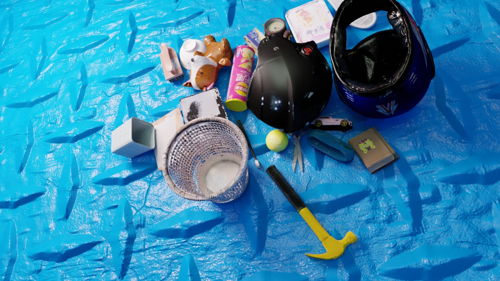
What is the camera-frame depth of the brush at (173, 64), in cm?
124.9
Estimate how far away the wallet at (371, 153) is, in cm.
98.0
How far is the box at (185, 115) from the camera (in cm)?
111.0
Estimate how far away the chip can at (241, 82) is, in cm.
115.2
